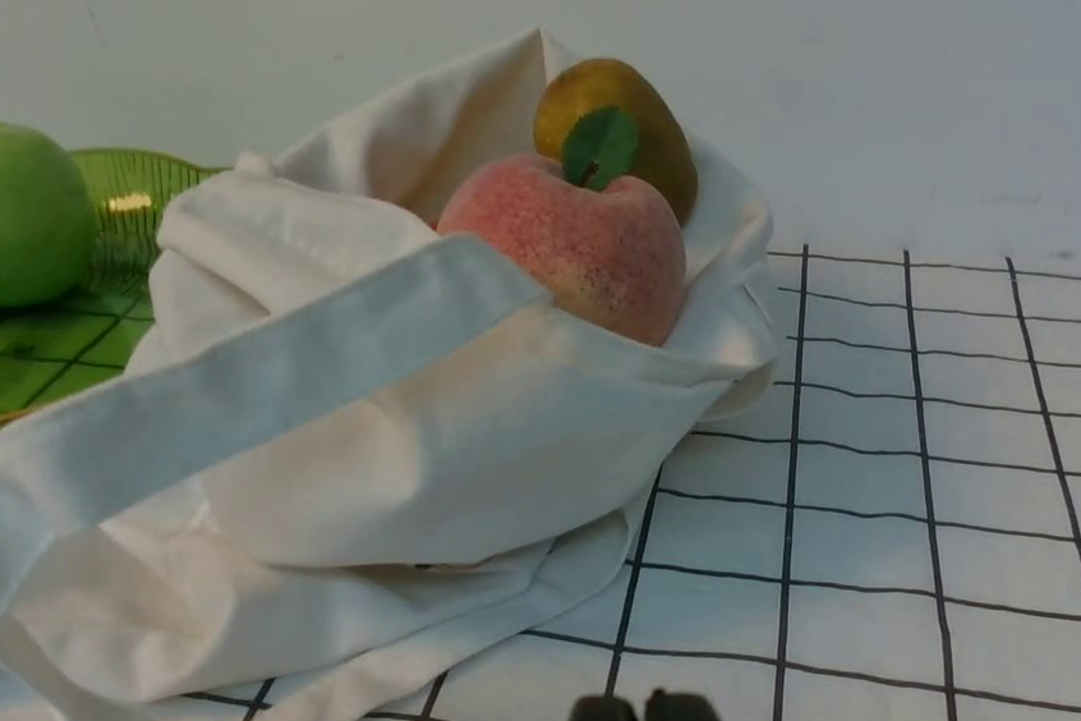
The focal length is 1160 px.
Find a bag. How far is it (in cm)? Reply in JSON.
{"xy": [337, 494], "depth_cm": 29.0}
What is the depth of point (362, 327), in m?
0.255
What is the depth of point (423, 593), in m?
0.339
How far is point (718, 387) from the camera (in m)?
0.328
